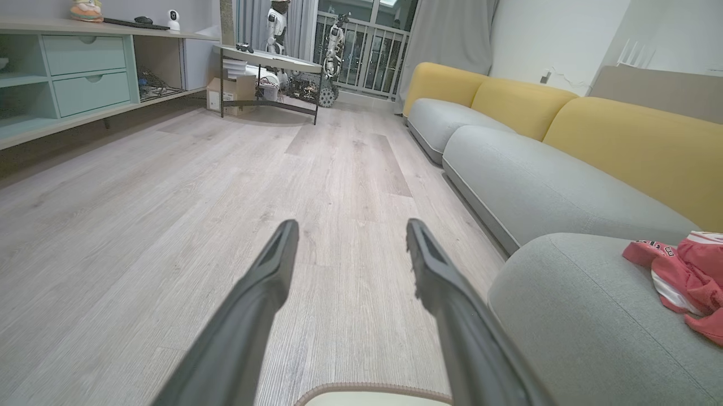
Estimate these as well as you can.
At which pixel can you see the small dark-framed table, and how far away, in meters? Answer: (265,62), 1.88 metres
